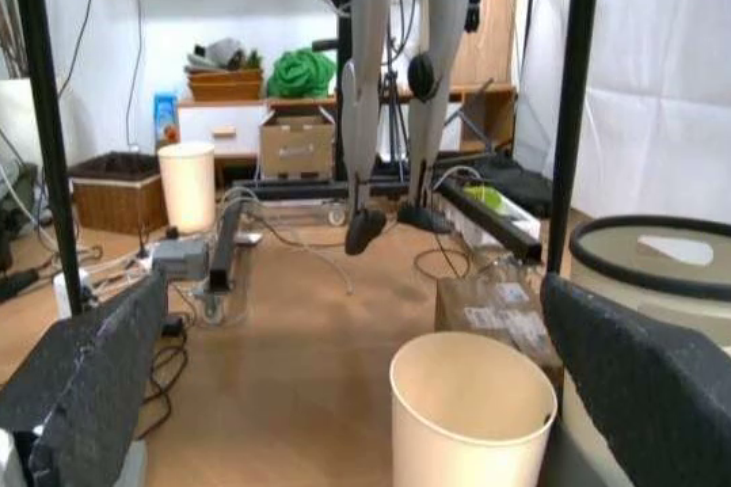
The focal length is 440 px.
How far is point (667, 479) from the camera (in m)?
0.083
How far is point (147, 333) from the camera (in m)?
0.111
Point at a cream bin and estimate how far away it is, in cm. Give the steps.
Pixel: (468, 446)
Edges: (392, 452), (544, 449)
Size in pixels = √((544 − 392)² + (452 − 449)²) = 152 px
Actual size ≈ 19.8 cm
Depth = focal length × actual size ÷ size in pixels = 440 × 19.8 ÷ 152 = 57.3 cm
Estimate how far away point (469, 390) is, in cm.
71.9
